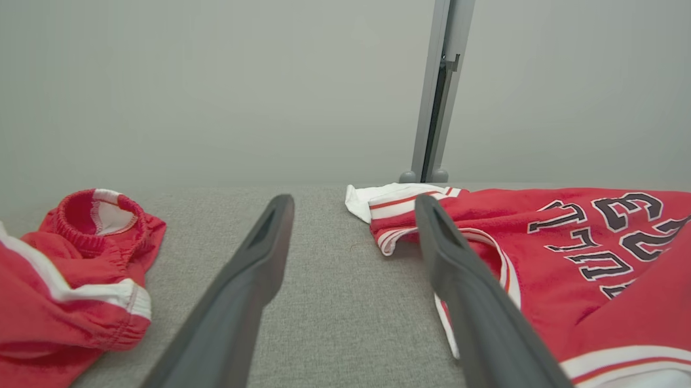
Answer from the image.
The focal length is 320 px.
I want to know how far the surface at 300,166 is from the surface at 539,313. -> 22.2 inches
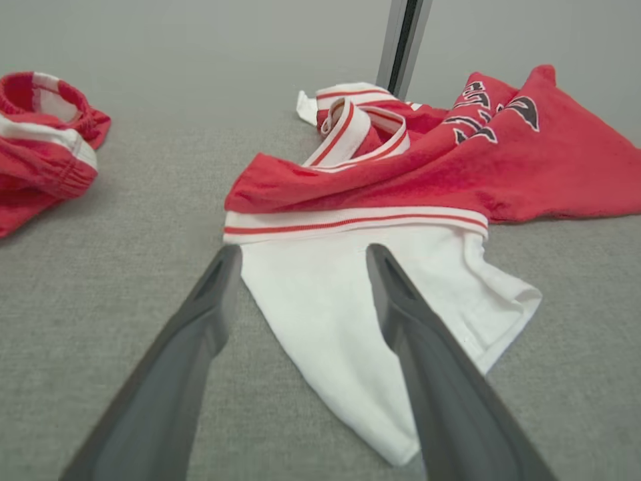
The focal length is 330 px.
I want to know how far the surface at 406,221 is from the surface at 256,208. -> 3.4 inches
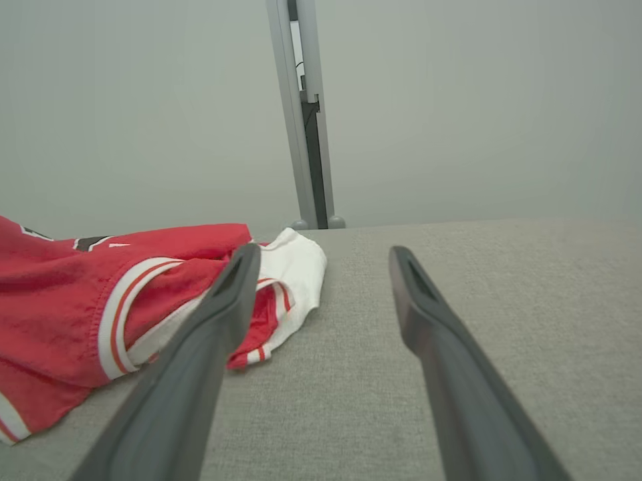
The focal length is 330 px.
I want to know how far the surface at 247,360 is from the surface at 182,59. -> 23.8 inches
